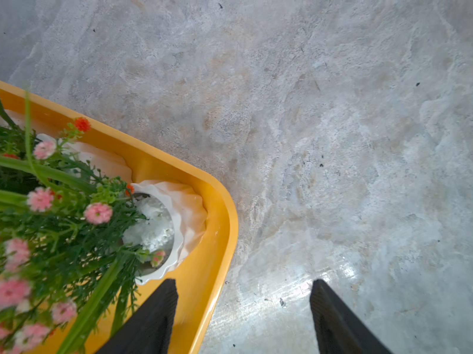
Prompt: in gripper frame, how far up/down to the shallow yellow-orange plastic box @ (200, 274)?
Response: The up/down offset of the shallow yellow-orange plastic box @ (200, 274) from the tool axis, in gripper coordinates, is 126mm down.

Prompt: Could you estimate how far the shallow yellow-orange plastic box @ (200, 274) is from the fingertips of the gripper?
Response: The fingertips are 178mm from the shallow yellow-orange plastic box @ (200, 274).

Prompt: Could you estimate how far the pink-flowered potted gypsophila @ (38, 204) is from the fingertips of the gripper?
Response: The fingertips are 115mm from the pink-flowered potted gypsophila @ (38, 204).

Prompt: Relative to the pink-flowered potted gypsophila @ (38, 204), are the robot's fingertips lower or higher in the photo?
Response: The robot's fingertips are lower in the photo.

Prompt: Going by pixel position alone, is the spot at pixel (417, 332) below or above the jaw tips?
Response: In the picture, the spot at pixel (417, 332) is below the jaw tips.

